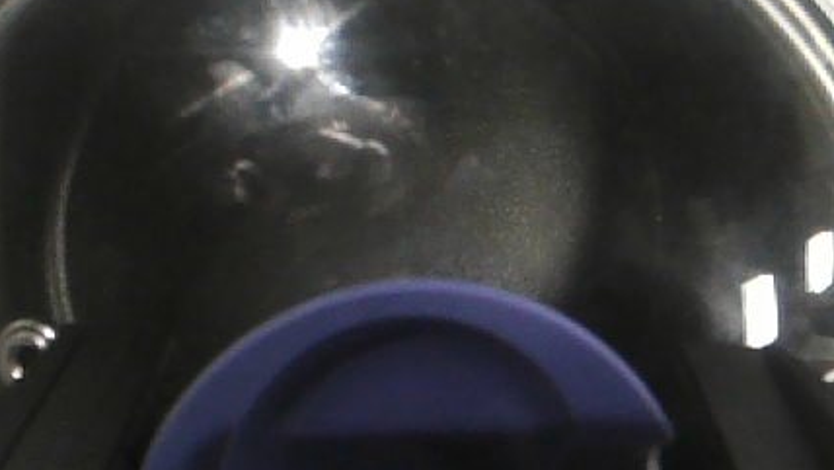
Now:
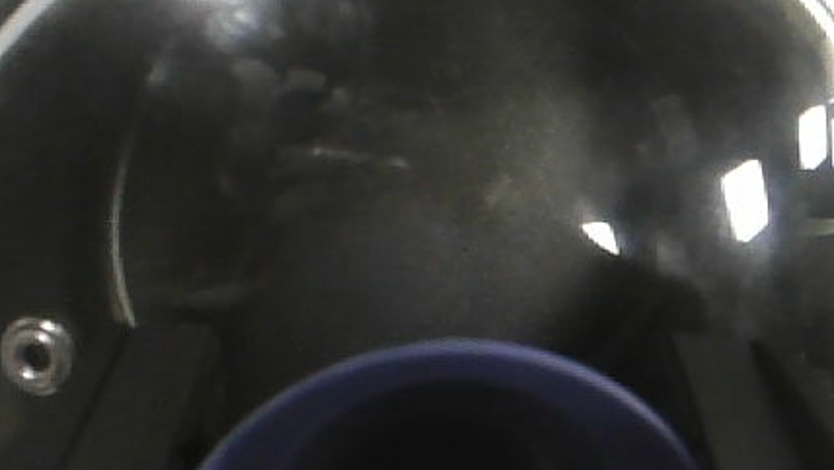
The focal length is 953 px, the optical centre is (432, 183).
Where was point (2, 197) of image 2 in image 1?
out of view
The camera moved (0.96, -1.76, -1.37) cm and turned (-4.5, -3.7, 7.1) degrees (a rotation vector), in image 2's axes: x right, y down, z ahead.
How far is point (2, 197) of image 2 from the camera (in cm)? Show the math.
Match in image 1: out of view, so can't triangulate
Depth by eye ≈ 17.4 cm
